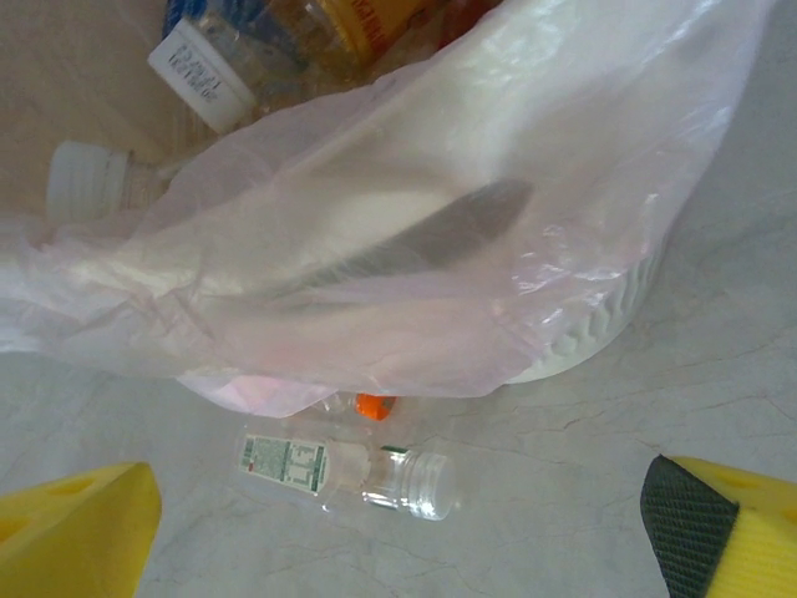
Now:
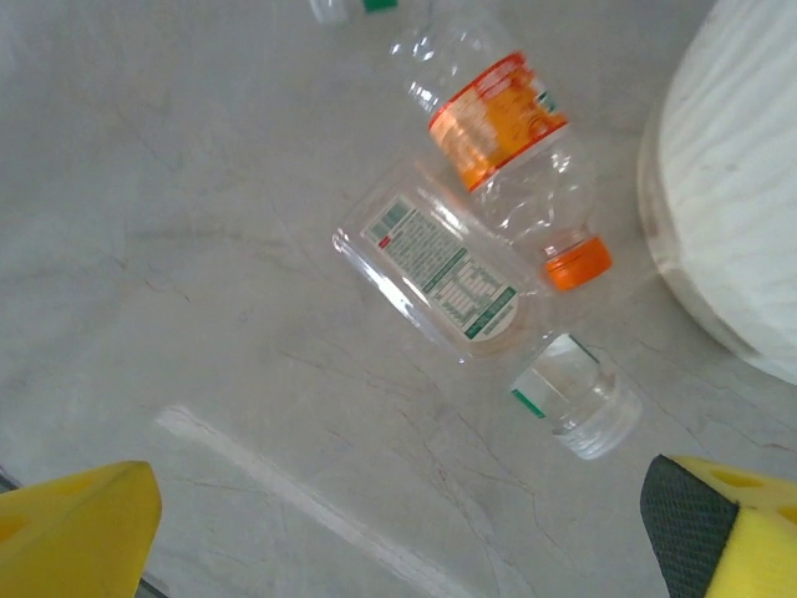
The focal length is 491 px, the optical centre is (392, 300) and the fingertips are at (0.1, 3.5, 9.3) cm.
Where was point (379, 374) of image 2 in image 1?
[323, 547]
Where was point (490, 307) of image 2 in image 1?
[315, 465]
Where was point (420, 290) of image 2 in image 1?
[281, 481]
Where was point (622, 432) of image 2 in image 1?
[433, 487]
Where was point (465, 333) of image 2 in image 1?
[312, 490]
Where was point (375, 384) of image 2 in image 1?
[325, 556]
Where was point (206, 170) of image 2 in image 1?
[180, 484]
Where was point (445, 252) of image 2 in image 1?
[280, 450]
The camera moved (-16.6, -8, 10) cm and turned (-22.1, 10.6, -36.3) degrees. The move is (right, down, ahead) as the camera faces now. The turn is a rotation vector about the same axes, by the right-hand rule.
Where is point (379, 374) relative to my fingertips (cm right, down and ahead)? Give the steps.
In image 1: (323, 547)
Lens distortion: small
With the camera's turn undone = (323, 547) rotated by (22.1, -10.6, 36.3) degrees = (167, 247)
Disparity in x = 167 - 379 = -212 px
Pixels from centre = 167 - 392 = -225 px
Depth = (focal length * move right - pixels from centre * move ahead) / disparity = (491 * (-16.6) - (-225) * 10) / (-212) = (-8150.6 - (-2250)) / (-212) = -5900.6 / (-212) = 27.8 cm
Right of the camera = (x - centre x) * depth / focal length = (379 - 392) * 27.8 / 491 = -0.7 cm
Down from the camera = (y - centre y) * depth / focal length = (374 - 300) * 27.8 / 491 = 4.2 cm
Offset = (right, down, depth) - fingertips = (-0.7, 4.2, 27.8) - (0.1, 3.5, 9.3) = (-0.8, 0.7, 18.5) cm
Would the fingertips close on that exact spot? no
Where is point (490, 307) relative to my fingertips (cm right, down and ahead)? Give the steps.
In image 1: (315, 465)
Lens distortion: small
With the camera's turn undone = (315, 465) rotated by (22.1, -10.6, 36.3) degrees = (199, 177)
Disparity in x = 199 - 490 = -291 px
Pixels from centre = 199 - 392 = -193 px
Depth = (focal length * move right - pixels from centre * move ahead) / disparity = (491 * (-16.6) - (-193) * 10) / (-291) = (-8150.6 - (-1930)) / (-291) = -6220.6 / (-291) = 21.4 cm
Right of the camera = (x - centre x) * depth / focal length = (490 - 392) * 21.4 / 491 = 4.3 cm
Down from the camera = (y - centre y) * depth / focal length = (307 - 300) * 21.4 / 491 = 0.3 cm
Offset = (right, down, depth) - fingertips = (4.3, 0.3, 21.4) - (0.1, 3.5, 9.3) = (4.2, -3.2, 12.1) cm
Would the fingertips close on that exact spot? no
